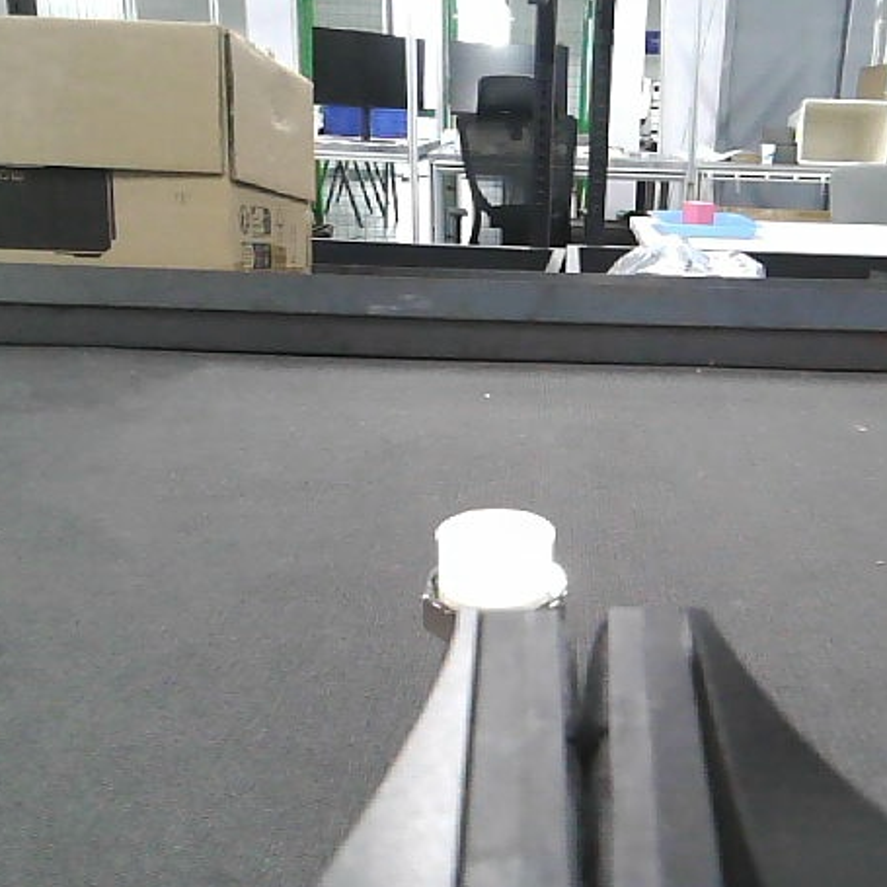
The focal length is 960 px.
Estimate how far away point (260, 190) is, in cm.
95.3
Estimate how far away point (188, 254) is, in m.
0.897
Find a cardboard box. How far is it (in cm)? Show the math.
Position in the image: (135, 143)
Edges: (130, 264), (139, 22)
Apparent size = √((139 - 130)² + (264 - 22)²) = 242 px
Actual size ≈ 21.1 cm
Depth = focal length × actual size / apparent size = 960 × 21.1 / 242 = 83.7 cm
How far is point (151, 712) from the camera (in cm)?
38.0
